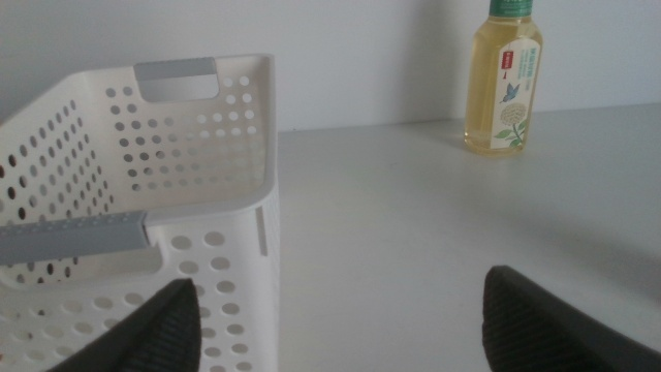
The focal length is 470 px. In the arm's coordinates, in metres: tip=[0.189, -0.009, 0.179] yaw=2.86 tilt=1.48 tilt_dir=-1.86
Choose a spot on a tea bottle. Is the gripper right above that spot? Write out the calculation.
Tea bottle: pixel (504, 84)
Going straight down, the gripper lands: below the image
Gap right in the image: about 0.176 m
Gap up in the image: about 0.380 m
Image right, in the arm's axes = (cos(yaw), sin(yaw)) = (cos(2.86), sin(2.86)) = (-0.961, 0.278)
Image up, in the arm's axes = (-sin(yaw), cos(yaw)) = (-0.278, -0.961)
Move = gap right * image right + gap up * image up = 0.176 * (-0.961, 0.278) + 0.380 * (-0.278, -0.961) = (-0.275, -0.316) m
Target = tip + move = (0.189, -0.009) + (-0.275, -0.316) = (-0.086, -0.325) m
Distance to move = sqrt((-0.275)^2 + (-0.316)^2) = 0.419 m
Lined up (within 0.02 m)? 0.419 >= 0.02, so no
